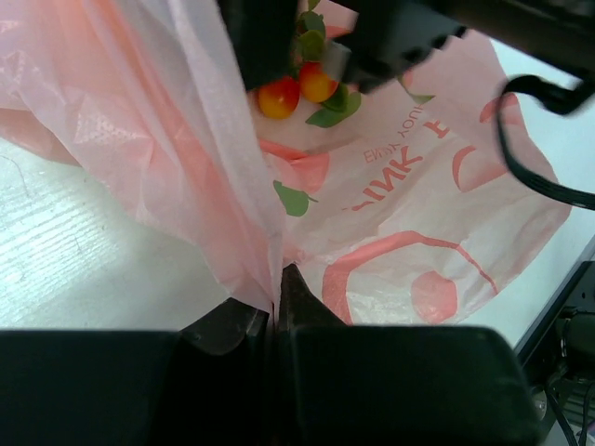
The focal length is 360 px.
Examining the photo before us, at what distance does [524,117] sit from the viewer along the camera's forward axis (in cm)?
35.3

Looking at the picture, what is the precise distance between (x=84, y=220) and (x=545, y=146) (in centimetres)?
41.4

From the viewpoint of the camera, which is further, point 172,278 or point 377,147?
point 377,147

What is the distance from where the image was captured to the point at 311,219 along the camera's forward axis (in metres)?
0.214

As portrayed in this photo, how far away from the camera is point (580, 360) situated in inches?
12.61

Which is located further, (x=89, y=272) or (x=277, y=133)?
(x=277, y=133)

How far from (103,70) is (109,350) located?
0.176m

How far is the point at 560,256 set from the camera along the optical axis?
367 millimetres

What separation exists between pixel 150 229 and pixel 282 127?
9.2cm

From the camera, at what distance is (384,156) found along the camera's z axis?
0.236 metres

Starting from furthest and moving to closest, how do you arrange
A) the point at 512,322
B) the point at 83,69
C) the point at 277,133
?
the point at 512,322
the point at 277,133
the point at 83,69

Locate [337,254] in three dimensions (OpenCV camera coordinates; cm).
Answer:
(2.8, 1.5, 22.4)

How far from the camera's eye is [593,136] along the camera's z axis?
0.418 m

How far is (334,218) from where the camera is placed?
0.221 metres

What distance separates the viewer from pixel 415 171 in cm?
24.3

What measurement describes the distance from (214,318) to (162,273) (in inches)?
4.27

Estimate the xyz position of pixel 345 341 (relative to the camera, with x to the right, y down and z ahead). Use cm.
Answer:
(0.5, 1.1, 3.4)

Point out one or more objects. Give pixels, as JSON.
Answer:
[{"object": "plastic bag", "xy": [401, 214]}, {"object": "fake fruits", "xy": [317, 85]}]
